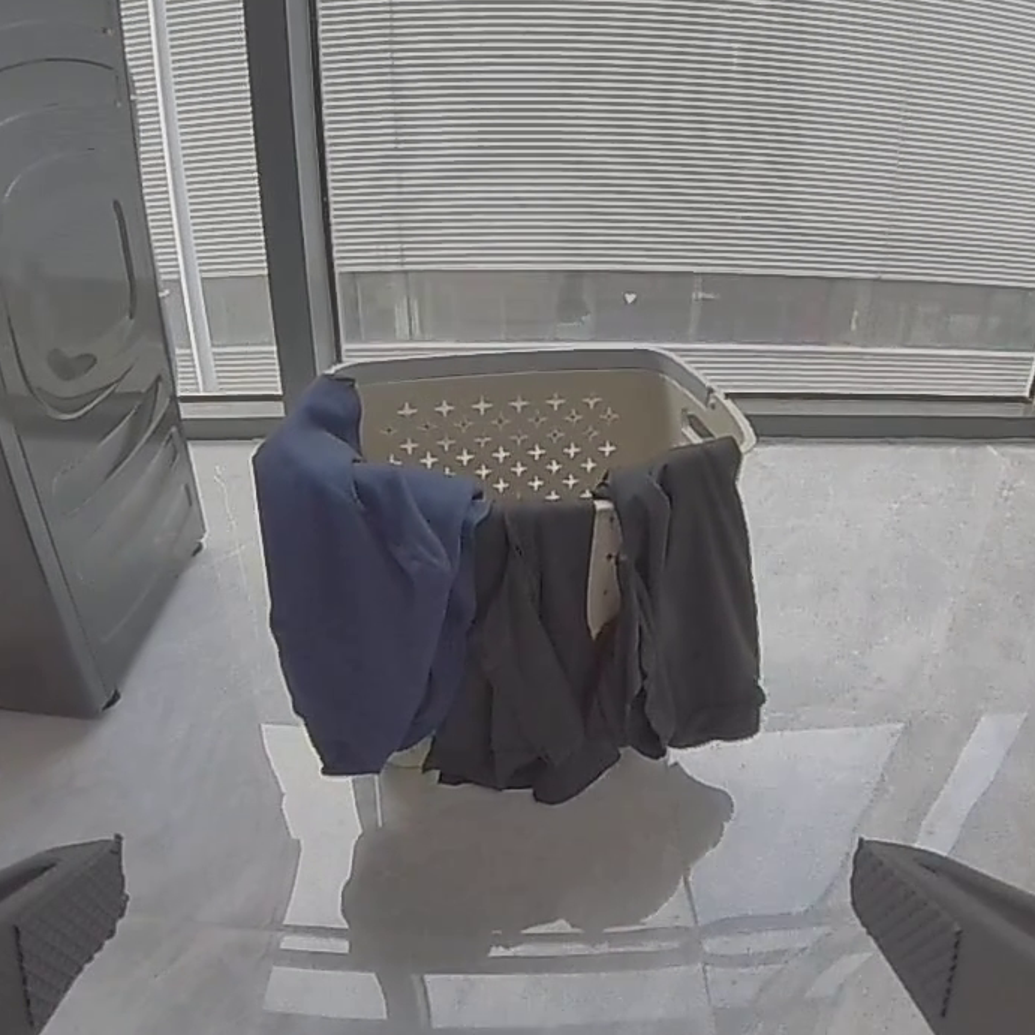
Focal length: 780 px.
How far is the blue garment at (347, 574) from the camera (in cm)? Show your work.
True span: about 15.6 cm
Endpoints: (268, 583), (472, 561)
Span in pixels = sqrt((472 - 268)^2 + (583 - 561)^2) = 205 px
Distance from the camera = focal length * true span / span in pixels = 780 * 15.6 / 205 = 59.4 cm
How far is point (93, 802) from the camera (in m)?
0.711
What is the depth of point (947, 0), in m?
1.081
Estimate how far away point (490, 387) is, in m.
0.817
